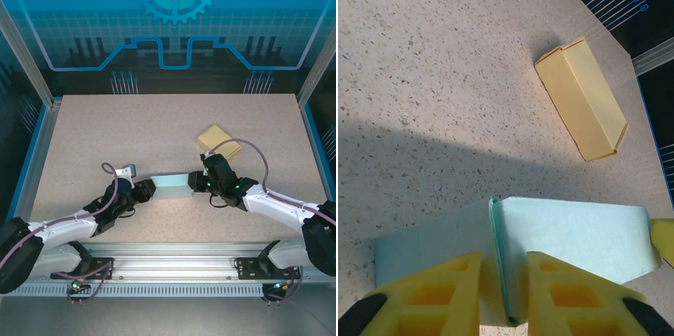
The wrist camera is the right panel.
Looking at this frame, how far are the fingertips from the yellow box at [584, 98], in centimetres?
29.1
